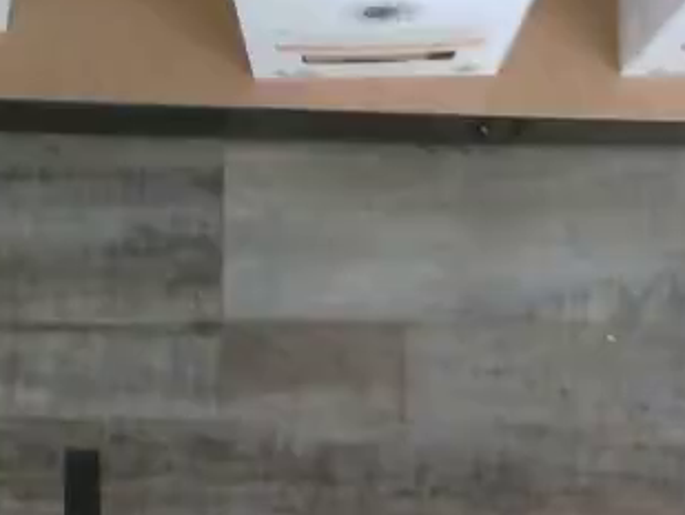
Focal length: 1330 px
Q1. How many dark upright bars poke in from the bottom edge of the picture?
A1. Just one

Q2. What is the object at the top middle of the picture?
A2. A white box-like object

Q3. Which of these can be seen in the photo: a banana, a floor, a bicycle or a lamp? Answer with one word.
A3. Floor

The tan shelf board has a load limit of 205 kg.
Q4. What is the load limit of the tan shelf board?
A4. The tan shelf board has a load limit of 205 kg.

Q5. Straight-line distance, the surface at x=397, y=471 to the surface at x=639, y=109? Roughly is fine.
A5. 22 centimetres

